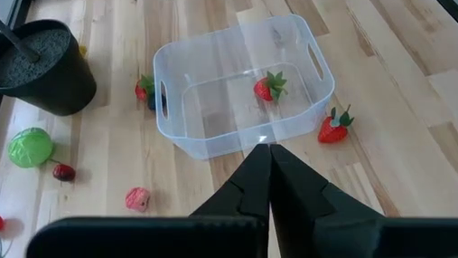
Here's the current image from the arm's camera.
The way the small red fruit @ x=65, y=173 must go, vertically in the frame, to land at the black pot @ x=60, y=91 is up.
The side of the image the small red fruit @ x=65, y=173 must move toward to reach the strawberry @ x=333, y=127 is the right.
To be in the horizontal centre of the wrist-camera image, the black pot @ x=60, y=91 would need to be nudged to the right.
